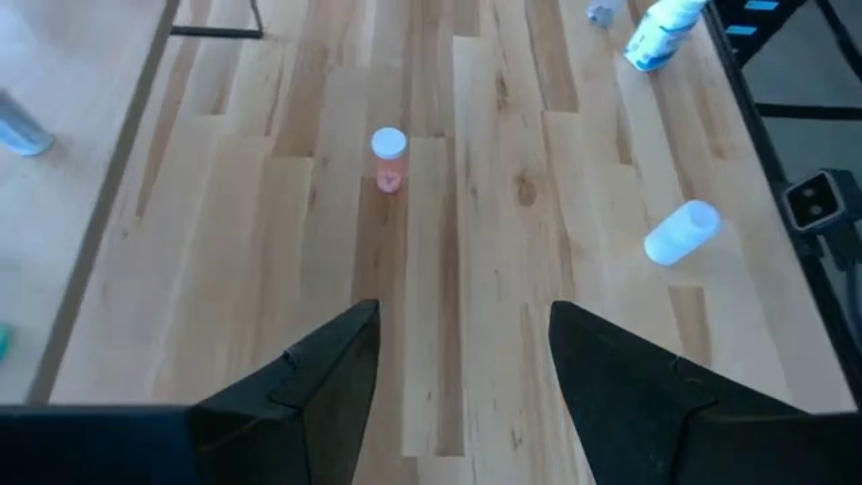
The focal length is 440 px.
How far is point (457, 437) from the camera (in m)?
0.31
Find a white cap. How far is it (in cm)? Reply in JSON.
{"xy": [387, 140], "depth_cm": 34.2}
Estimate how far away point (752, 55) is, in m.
0.72
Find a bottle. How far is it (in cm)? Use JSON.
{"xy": [690, 227], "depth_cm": 33.6}
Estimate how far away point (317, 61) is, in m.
0.45
